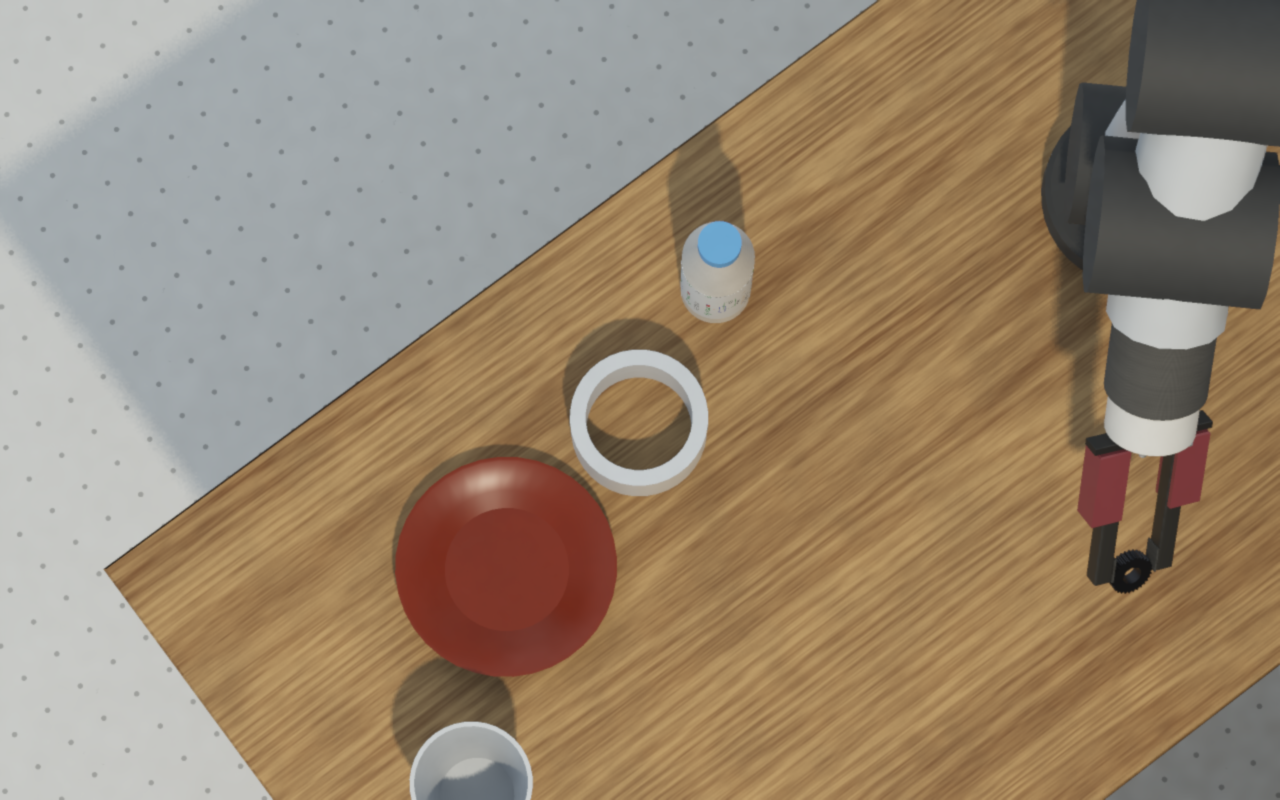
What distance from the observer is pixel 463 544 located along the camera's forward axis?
2.808m

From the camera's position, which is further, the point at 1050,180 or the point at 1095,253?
the point at 1050,180

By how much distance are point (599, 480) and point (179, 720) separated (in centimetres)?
90.5

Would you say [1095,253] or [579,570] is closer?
[1095,253]

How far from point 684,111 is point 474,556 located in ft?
3.202

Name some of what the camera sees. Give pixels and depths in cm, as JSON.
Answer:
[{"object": "plate", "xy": [506, 566], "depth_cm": 280.6}, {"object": "gear", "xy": [1136, 576], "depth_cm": 262.5}]

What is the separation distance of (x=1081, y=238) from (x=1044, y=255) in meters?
0.042

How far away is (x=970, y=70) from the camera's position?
2876mm

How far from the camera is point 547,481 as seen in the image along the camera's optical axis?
280.5cm

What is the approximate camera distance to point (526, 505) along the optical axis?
2812 mm

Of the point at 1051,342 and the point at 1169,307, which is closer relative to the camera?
the point at 1169,307

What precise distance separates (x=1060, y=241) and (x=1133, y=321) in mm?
374

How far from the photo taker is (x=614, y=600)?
9.203ft

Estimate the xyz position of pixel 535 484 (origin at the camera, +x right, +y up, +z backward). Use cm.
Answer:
(-7.5, -6.0, -280.7)

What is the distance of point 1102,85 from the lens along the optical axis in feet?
8.963

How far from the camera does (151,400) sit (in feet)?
11.944

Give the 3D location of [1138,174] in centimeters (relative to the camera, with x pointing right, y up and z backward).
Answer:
(30.5, 13.8, -240.9)

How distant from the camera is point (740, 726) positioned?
9.150ft
